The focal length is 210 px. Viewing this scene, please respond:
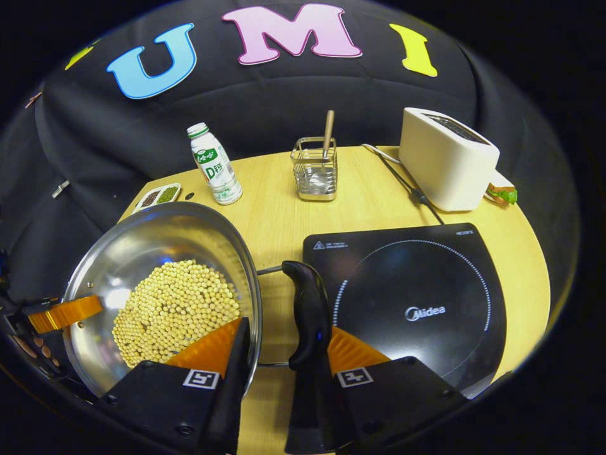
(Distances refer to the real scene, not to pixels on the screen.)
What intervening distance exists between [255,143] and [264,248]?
0.46 meters

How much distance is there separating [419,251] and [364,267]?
0.08 meters

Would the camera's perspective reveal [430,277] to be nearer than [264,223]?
Yes

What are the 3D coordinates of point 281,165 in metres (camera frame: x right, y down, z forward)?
(-0.051, -0.181, 0.495)

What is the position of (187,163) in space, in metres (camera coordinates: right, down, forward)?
(-0.409, -0.270, 0.610)

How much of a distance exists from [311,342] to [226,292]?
122 millimetres

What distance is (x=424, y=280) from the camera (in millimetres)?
193

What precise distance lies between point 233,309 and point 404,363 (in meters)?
0.16

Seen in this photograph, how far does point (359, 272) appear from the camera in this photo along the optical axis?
0.22m

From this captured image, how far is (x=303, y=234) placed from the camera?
333mm

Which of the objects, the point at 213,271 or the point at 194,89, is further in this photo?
the point at 194,89

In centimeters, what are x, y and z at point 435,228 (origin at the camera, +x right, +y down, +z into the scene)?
(18.8, 0.0, 24.1)

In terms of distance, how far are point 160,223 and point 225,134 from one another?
51.0 centimetres

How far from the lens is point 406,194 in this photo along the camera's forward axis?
36.7 cm

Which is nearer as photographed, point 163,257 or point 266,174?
point 163,257

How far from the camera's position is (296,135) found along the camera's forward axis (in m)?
0.60

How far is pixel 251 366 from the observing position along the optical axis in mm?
82

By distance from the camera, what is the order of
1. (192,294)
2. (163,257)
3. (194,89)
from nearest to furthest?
1. (192,294)
2. (163,257)
3. (194,89)

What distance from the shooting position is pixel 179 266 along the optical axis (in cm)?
20.8

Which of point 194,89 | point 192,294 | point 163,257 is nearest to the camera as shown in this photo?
point 192,294

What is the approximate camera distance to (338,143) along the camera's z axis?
635 mm

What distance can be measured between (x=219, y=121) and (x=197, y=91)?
0.476 feet

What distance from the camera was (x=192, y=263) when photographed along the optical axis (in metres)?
0.21
